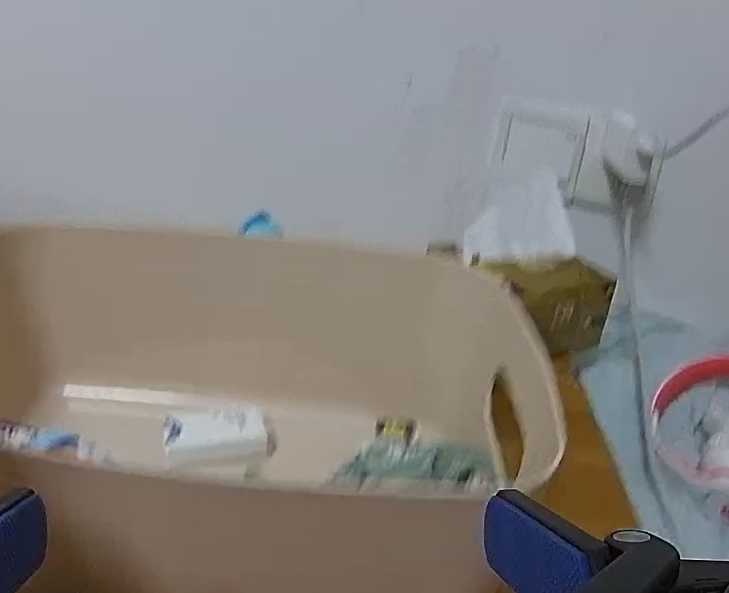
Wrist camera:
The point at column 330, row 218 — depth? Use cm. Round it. 66 centimetres
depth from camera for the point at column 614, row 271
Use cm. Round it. 67 centimetres
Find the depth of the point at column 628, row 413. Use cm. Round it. 55 centimetres
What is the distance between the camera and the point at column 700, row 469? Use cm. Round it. 48 centimetres
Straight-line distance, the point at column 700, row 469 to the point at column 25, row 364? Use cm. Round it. 50 centimetres
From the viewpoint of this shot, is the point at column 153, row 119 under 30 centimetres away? no
